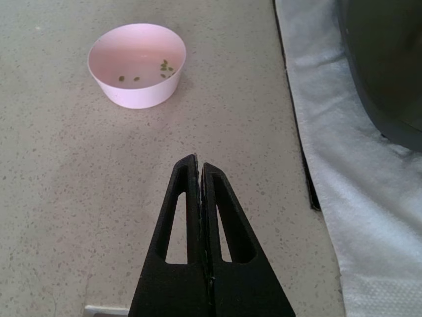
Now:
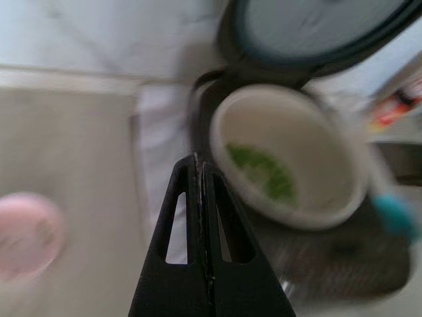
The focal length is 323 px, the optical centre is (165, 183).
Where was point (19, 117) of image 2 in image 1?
out of view
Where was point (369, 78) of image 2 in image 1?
out of view
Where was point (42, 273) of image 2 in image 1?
[157, 103]
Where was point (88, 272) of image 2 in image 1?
[207, 106]
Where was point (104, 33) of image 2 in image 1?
out of view
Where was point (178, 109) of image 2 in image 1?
out of view
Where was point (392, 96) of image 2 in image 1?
out of view
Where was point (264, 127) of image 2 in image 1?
out of view
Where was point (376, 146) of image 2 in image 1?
out of view
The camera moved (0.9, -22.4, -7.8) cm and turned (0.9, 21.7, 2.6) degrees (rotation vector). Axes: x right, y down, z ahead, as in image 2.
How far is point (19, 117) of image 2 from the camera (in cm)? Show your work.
In image 1: out of view, so can't triangulate
Depth by eye ≈ 60.4 cm
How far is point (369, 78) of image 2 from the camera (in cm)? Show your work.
In image 1: out of view, so can't triangulate
Depth by eye ≈ 80.7 cm
